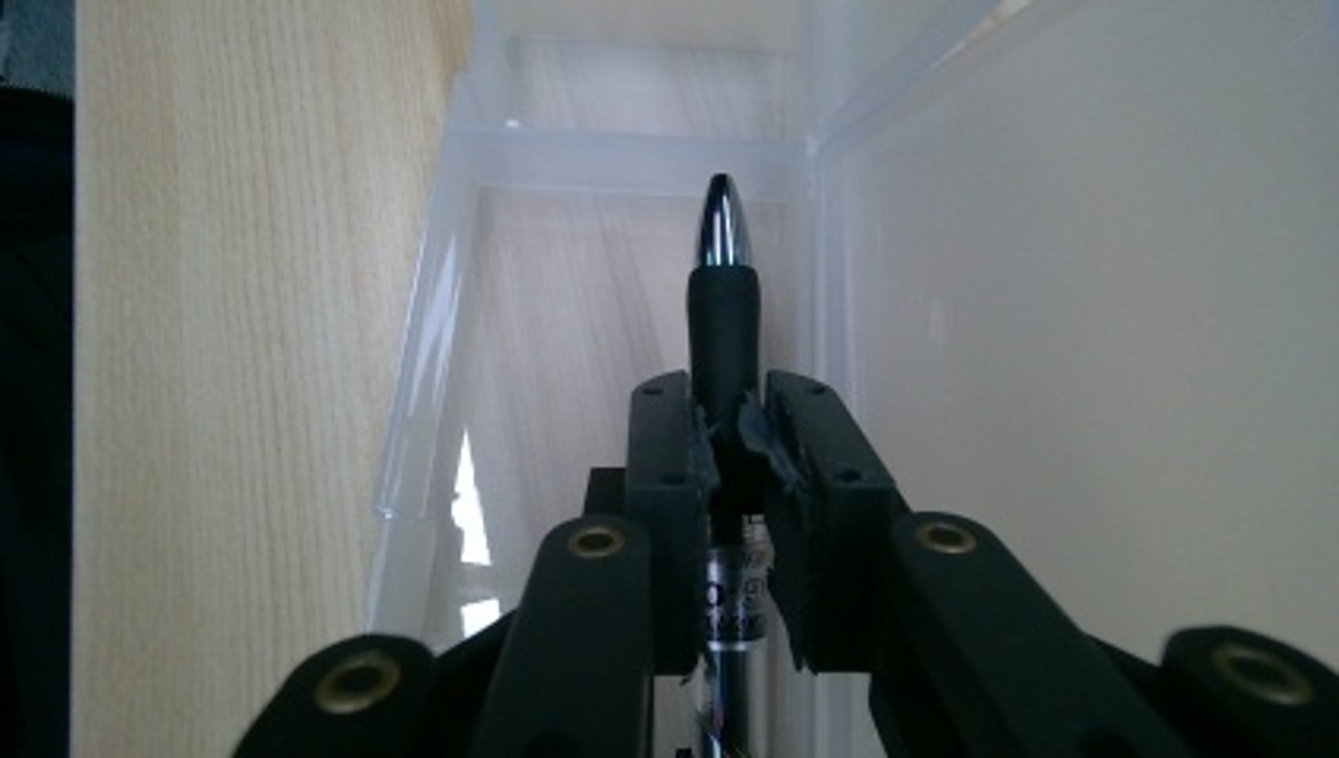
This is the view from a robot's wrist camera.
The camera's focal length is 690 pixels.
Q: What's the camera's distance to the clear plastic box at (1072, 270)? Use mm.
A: About 145 millimetres.
